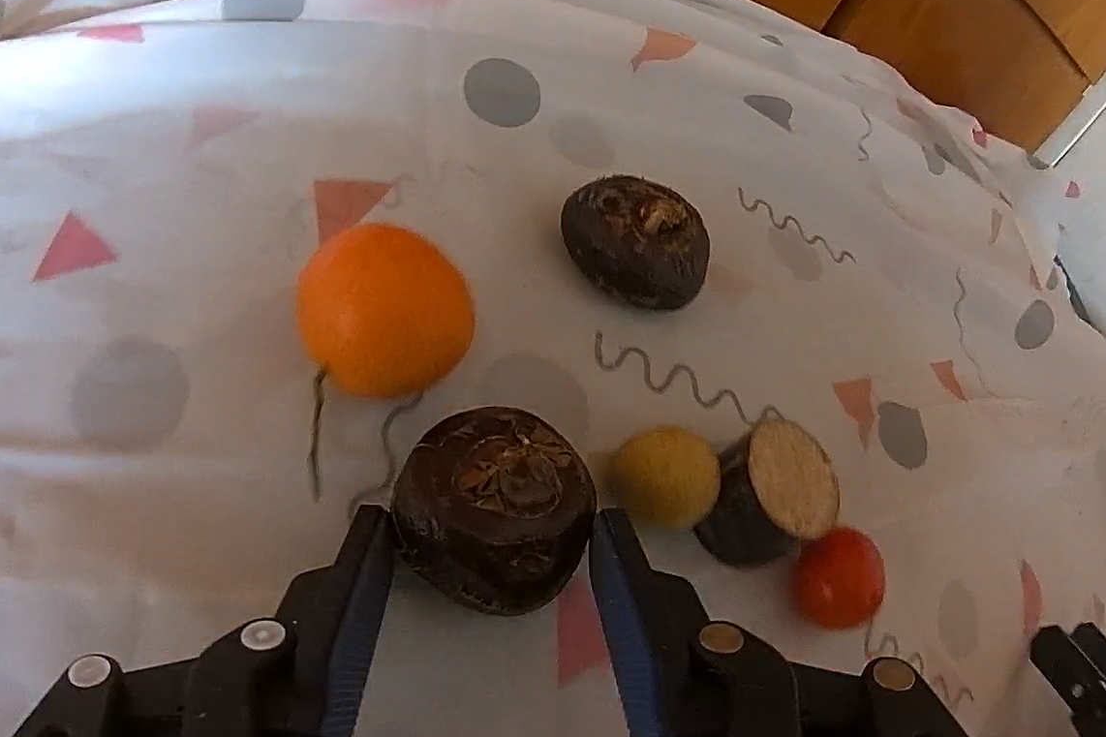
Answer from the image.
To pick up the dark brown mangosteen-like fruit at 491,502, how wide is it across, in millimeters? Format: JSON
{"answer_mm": 39}
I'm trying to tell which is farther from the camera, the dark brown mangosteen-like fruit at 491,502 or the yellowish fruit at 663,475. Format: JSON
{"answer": "yellowish fruit"}
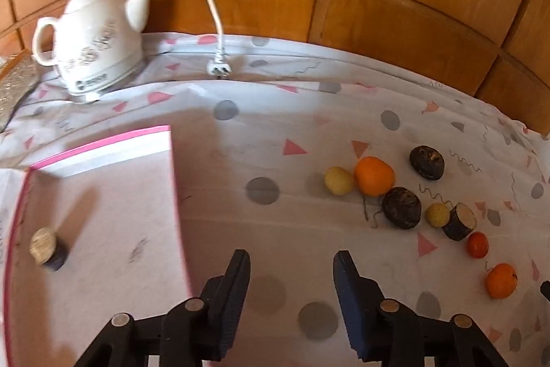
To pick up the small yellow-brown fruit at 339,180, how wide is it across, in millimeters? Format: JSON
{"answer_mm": 27}
